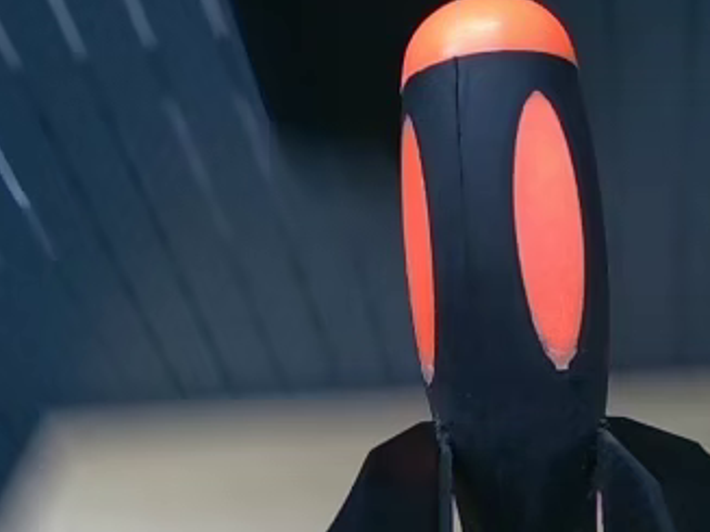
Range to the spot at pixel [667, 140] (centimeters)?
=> 28.1 centimeters
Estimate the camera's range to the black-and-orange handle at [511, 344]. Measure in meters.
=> 0.091 meters
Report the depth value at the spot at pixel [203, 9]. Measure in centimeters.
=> 29.2 centimeters
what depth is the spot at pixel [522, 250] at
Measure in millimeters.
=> 91 millimeters
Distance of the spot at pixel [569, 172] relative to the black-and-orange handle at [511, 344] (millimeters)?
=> 20 millimeters
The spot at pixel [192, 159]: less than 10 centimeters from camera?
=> no
